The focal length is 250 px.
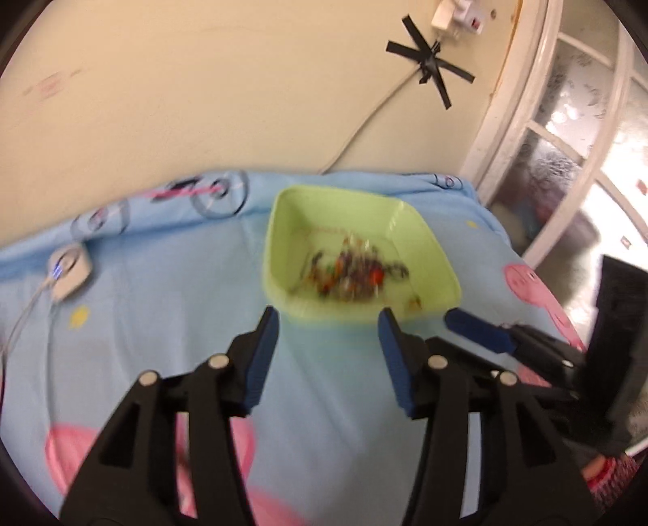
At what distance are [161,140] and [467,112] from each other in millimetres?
543

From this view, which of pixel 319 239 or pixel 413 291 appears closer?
pixel 413 291

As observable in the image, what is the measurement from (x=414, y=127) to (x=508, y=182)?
0.322 m

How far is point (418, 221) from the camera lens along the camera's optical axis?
0.285 m

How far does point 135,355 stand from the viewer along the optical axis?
15.2 cm

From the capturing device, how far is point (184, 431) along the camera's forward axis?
12.4cm

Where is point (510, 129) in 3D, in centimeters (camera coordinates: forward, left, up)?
(41.5, -43.4, 30.3)

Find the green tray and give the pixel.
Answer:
(280, 227)

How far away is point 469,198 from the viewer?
0.457 metres

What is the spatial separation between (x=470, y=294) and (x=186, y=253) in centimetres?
34.6

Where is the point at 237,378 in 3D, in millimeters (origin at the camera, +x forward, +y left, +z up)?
(65, 27, -36)

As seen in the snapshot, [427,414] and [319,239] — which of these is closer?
[427,414]

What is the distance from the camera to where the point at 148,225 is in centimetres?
23.0

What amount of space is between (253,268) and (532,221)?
0.602 metres

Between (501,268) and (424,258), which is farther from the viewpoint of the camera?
(501,268)

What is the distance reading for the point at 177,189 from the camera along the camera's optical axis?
23.9cm

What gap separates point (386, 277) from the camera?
0.270 meters

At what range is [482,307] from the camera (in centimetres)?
27.5
